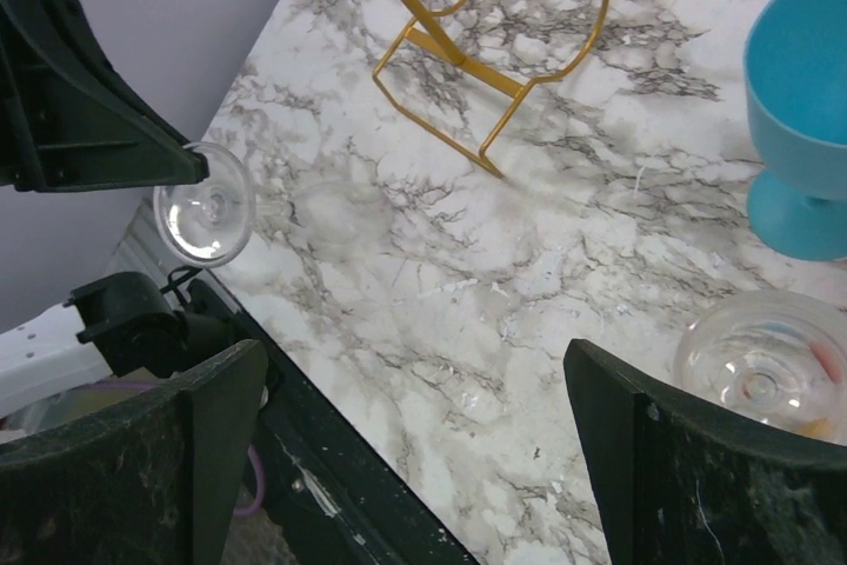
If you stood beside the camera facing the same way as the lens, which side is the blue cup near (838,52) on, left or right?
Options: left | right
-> right
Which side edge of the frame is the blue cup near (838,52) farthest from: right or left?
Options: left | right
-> left
